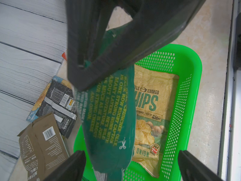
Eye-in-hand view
Operator: Next target the green basket at x=195, y=74: what gripper-frame move gets the fingertips there?
Robot: Right: 16.5 cm, up: 1.8 cm, forward: 17.6 cm.
Operator: Along the line the hand is pointing, how far ahead of the fingertips does the cream potato chips bag at x=152, y=109 lie?
Robot: 20.2 cm.
Operator: Sideways move to line up with the cream potato chips bag at x=152, y=109, please.
Robot: Right: 7.7 cm.
